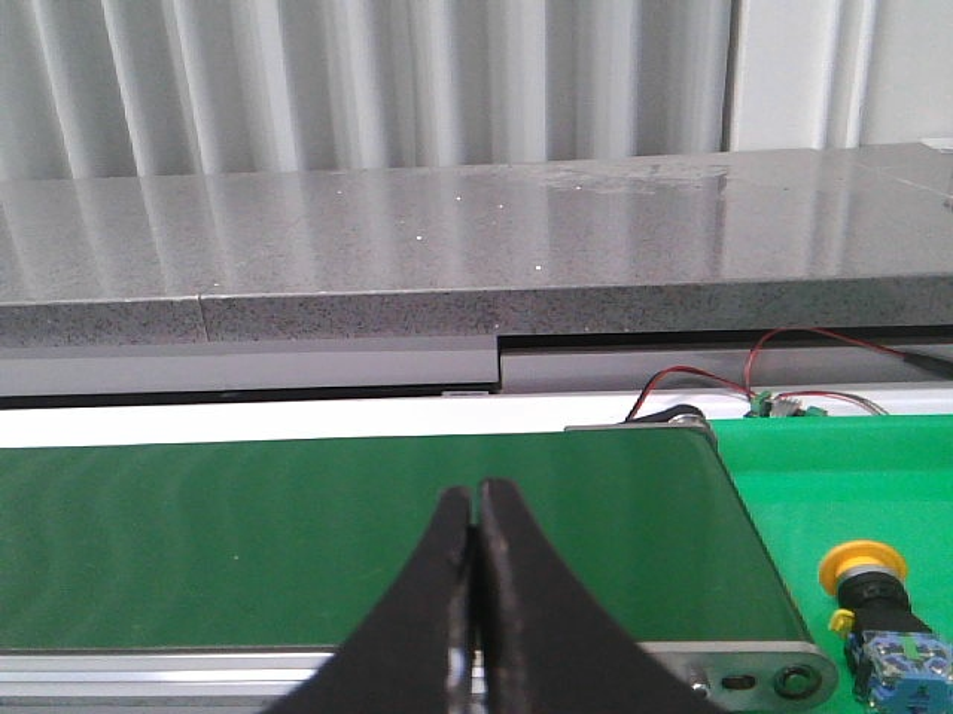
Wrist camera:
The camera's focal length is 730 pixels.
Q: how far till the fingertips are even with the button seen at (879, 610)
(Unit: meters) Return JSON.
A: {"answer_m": 0.162}
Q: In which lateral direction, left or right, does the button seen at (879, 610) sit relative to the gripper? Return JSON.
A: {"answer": "right"}
